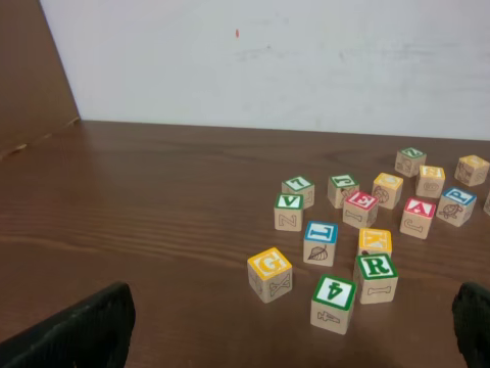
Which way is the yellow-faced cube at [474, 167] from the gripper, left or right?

Right

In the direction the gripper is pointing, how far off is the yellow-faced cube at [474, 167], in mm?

333 mm

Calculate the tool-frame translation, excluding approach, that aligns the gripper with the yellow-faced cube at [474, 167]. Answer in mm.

Right 243 mm, down 100 mm

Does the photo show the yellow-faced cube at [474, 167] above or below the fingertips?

Above

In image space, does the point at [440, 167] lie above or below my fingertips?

Above

